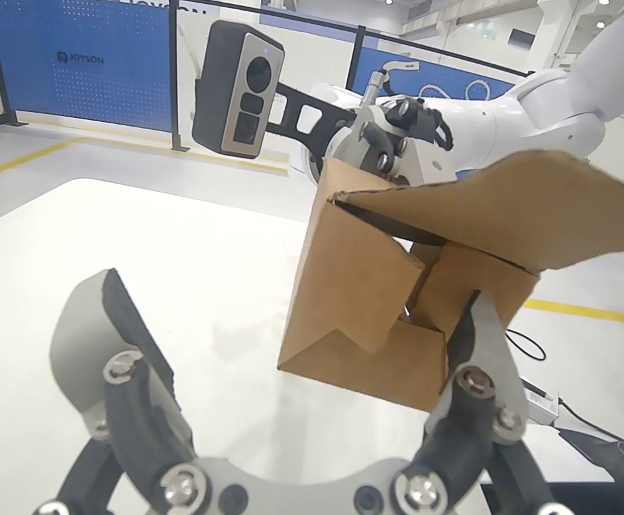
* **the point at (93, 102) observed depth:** 2.712 m.
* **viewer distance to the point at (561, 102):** 0.374 m.
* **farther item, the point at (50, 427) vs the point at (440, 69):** The point at (440, 69).
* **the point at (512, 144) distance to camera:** 0.364 m.
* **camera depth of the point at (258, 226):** 0.567 m.
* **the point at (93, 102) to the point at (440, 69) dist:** 2.940 m.
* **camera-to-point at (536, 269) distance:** 0.105 m.
